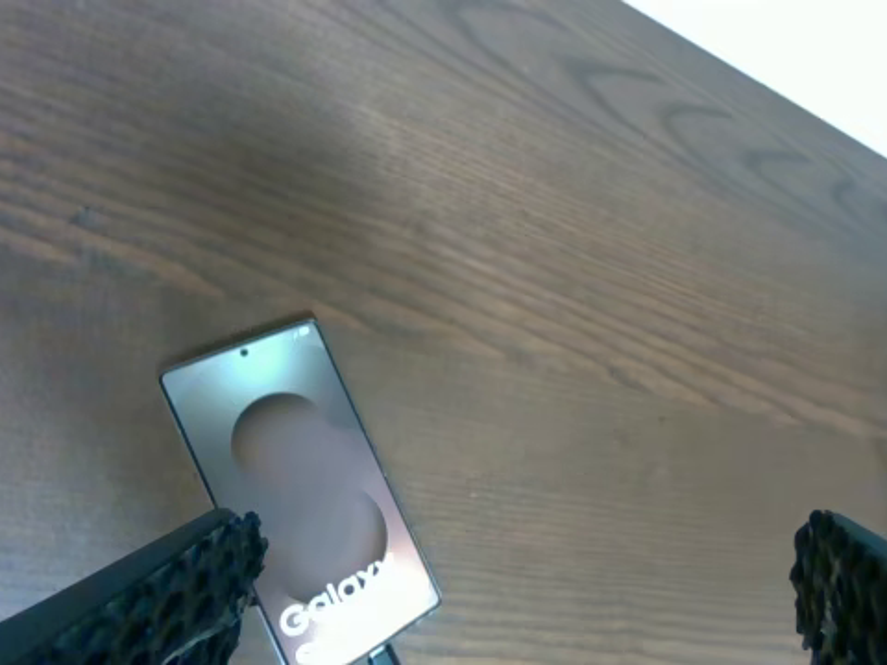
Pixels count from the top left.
Prompt: How far off is the phone from whoever took this picture? Give it in centimeters.
Response: 28.7

Prompt: Tell me the sideways distance I'd have to cover to line up with the phone. Give it in centimeters. Positive means right.
Response: -12.5

